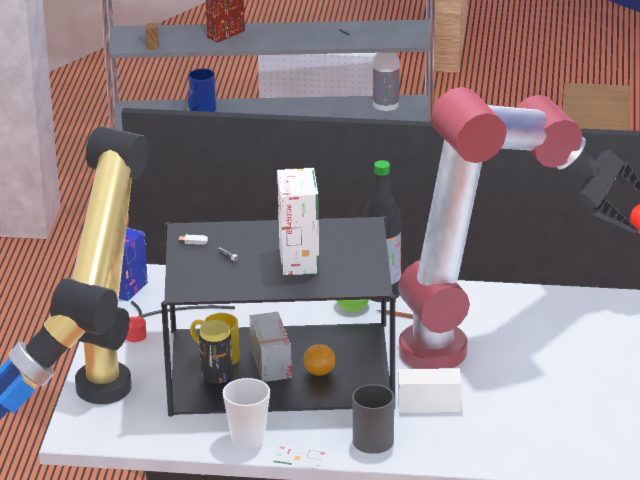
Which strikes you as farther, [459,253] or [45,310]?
[45,310]

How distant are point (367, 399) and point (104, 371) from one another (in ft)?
1.668

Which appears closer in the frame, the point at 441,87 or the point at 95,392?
the point at 95,392

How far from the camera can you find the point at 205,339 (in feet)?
14.158

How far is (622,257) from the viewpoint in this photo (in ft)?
16.085

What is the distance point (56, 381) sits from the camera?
5729mm

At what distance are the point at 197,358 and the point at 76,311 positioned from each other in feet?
1.876

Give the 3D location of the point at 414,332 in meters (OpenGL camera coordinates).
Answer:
(0.183, -0.179, -4.416)

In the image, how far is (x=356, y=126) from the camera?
4810 mm

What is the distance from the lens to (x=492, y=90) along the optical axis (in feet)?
23.008

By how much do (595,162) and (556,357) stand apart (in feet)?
1.272

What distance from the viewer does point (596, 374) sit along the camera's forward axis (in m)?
4.388

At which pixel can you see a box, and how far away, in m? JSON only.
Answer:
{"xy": [298, 221], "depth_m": 4.176}

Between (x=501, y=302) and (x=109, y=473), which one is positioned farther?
(x=109, y=473)

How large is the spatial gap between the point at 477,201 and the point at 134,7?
2.716 meters

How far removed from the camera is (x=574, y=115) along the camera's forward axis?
247.01 inches

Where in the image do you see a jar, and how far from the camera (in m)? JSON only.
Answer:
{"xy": [215, 352], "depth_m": 4.321}

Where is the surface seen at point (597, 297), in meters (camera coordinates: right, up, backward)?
(0.563, -0.117, -4.617)

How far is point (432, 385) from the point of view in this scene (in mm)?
4259
